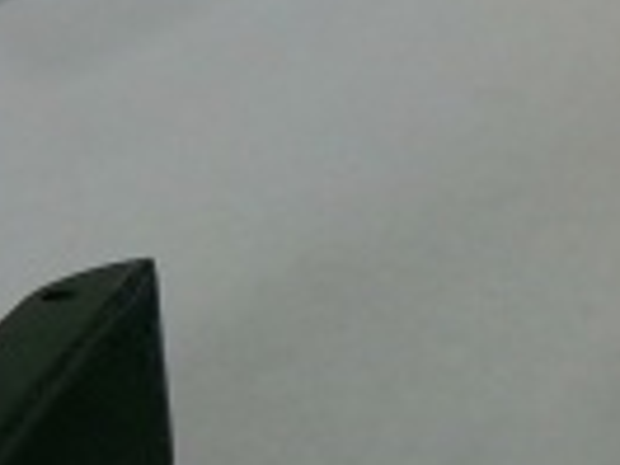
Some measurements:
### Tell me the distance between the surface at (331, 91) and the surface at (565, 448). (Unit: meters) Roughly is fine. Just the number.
0.09

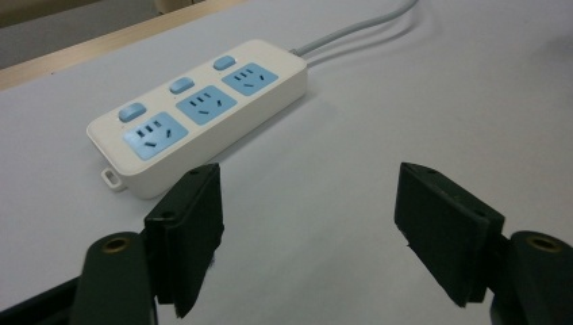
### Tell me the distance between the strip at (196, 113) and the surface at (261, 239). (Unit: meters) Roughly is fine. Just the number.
0.10

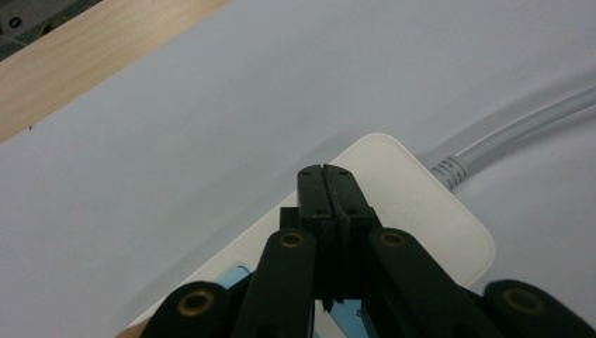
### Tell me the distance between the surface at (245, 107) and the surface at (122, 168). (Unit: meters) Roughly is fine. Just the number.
0.08

